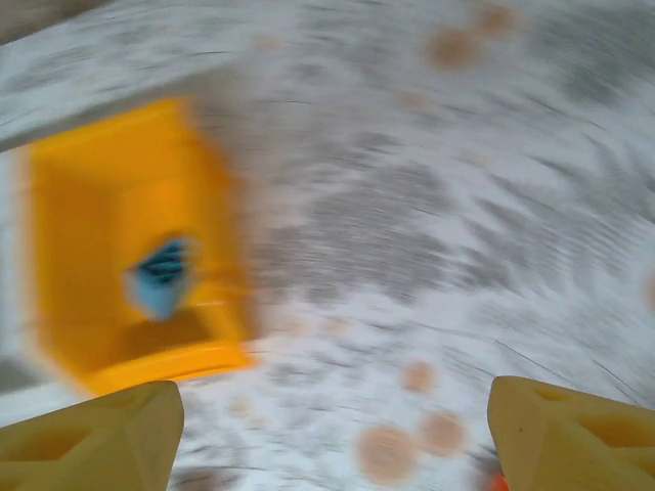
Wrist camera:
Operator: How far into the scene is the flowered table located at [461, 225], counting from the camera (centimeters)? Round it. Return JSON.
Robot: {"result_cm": 29}
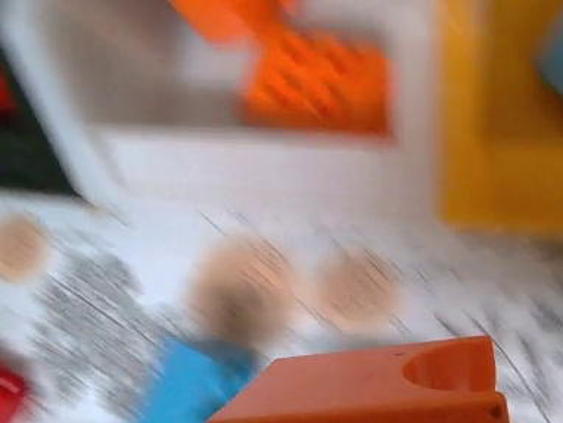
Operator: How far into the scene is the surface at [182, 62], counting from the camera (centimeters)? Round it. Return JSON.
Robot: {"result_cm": 24}
